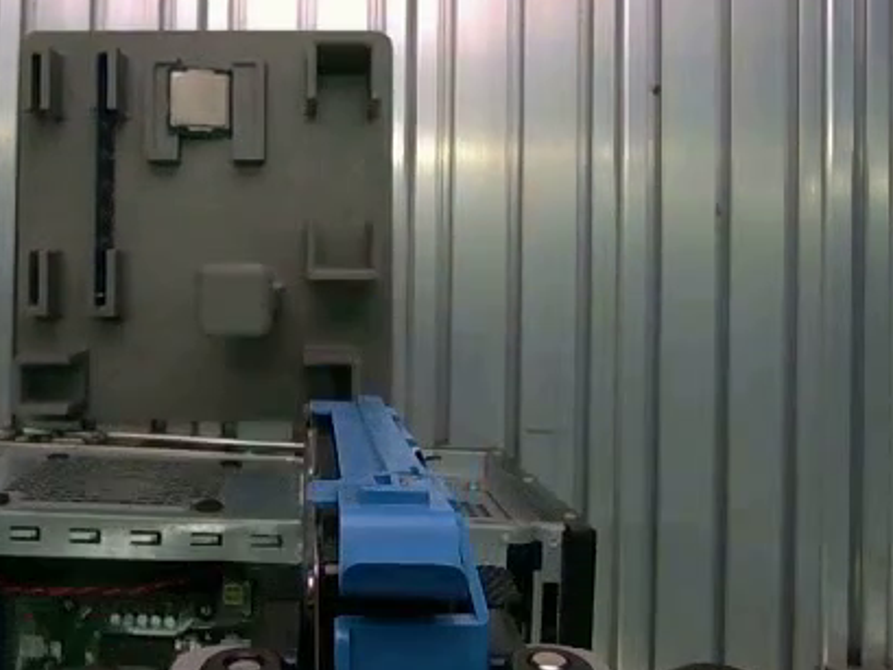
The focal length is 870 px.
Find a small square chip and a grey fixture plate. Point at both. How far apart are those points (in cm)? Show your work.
Small square chip: at (201, 94), depth ≈ 47.6 cm
Grey fixture plate: at (287, 190), depth ≈ 48.3 cm
Gap in the image plane ≈ 7.0 cm
Depth gap = 48.3 − 47.6 = 0.7 cm
Distance = √(gap in the image plane² + depth gap²) = √(7.0² + 0.7²) = 7.0 cm
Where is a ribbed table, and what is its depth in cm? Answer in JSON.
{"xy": [723, 177], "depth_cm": 49.8}
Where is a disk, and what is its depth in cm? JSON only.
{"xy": [385, 581], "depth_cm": 12.2}
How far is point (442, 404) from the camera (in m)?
0.49
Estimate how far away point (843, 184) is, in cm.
49.6
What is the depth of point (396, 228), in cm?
49.4
